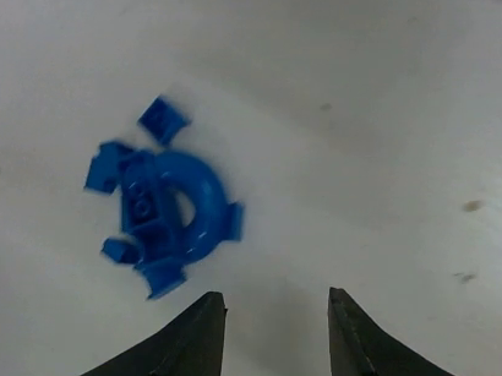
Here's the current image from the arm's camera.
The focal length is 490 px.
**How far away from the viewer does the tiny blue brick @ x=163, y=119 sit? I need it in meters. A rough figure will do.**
0.21 m.

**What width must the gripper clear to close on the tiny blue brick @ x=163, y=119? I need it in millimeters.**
16 mm.

